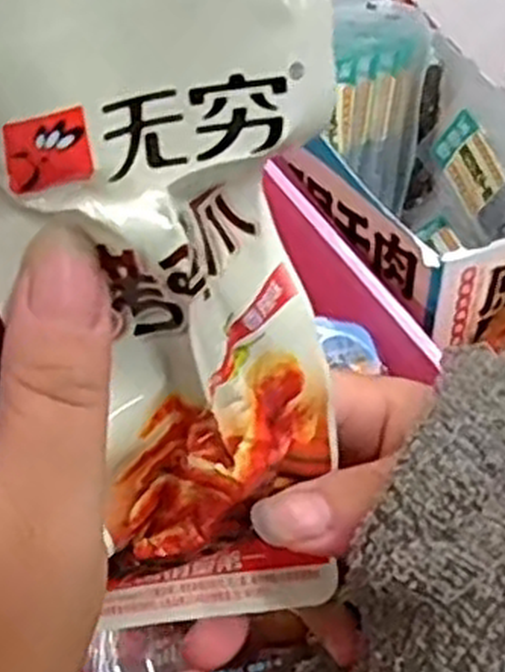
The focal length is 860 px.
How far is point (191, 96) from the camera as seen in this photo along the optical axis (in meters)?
0.16

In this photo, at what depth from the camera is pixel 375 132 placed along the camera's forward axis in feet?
1.65

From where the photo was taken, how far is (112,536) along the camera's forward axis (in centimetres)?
17.9

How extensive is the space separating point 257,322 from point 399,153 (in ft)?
1.16

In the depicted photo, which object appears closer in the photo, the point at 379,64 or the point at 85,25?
the point at 85,25

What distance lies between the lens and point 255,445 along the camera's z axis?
0.632 ft

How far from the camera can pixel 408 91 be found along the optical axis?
496mm

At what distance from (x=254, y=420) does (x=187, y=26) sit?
0.08 meters

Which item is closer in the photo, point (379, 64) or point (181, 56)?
point (181, 56)

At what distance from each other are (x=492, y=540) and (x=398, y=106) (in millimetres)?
367

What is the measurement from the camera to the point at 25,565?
0.474ft

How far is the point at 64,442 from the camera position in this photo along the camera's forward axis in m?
0.15

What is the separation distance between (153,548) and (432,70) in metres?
0.37

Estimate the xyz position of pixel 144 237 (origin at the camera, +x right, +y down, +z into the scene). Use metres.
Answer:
(-0.019, -0.018, 0.154)

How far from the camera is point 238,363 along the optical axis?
18.7 cm

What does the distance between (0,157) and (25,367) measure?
0.118 ft

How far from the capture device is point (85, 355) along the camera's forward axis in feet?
0.50

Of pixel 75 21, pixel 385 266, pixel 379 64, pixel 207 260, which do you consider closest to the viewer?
pixel 75 21

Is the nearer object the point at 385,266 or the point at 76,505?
the point at 76,505

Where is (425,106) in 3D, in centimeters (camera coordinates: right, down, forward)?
(9.7, -12.8, 50.2)

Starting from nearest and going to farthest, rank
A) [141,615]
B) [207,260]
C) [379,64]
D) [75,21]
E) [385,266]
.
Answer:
[75,21] → [207,260] → [141,615] → [385,266] → [379,64]

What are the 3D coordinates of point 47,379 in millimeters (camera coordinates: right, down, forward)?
(-36, 8, 148)
